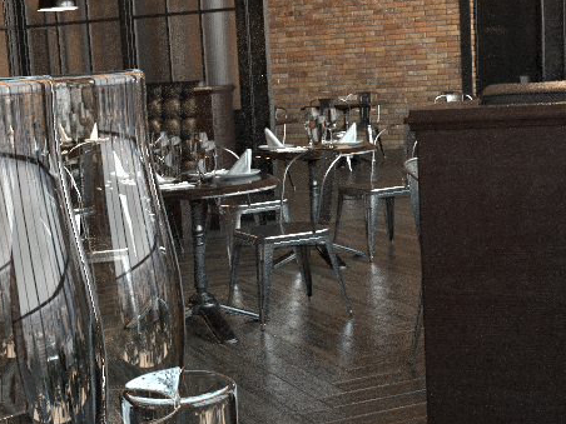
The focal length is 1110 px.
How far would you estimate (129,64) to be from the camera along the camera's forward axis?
954 cm

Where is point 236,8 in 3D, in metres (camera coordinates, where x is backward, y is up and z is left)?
(-9.14, 1.67, 0.39)

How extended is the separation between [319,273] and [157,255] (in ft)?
20.6

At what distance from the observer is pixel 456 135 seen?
3.17m

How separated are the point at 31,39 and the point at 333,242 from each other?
3882 millimetres

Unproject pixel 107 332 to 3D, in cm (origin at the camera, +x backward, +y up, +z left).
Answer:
(-63, -7, 10)

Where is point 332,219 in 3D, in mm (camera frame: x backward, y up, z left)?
(-9171, -63, -404)

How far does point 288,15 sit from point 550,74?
25.8ft

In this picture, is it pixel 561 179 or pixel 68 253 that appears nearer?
pixel 68 253

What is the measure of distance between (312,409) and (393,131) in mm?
11603

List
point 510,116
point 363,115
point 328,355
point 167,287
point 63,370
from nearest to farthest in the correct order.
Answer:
1. point 63,370
2. point 167,287
3. point 510,116
4. point 328,355
5. point 363,115

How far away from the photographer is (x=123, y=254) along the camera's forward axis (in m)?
0.63

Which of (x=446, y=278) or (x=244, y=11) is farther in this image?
(x=244, y=11)

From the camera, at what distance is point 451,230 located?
322 centimetres

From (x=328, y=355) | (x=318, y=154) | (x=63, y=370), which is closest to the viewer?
(x=63, y=370)

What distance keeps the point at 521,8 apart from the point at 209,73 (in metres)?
7.11

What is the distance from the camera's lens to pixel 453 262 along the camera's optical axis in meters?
3.23

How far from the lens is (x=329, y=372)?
15.5 feet

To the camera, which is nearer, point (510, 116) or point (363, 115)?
point (510, 116)

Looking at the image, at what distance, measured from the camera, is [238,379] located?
15.3ft

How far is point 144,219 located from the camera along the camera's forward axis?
2.10 ft

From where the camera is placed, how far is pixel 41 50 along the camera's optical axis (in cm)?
984

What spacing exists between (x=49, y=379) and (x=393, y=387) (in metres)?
4.02
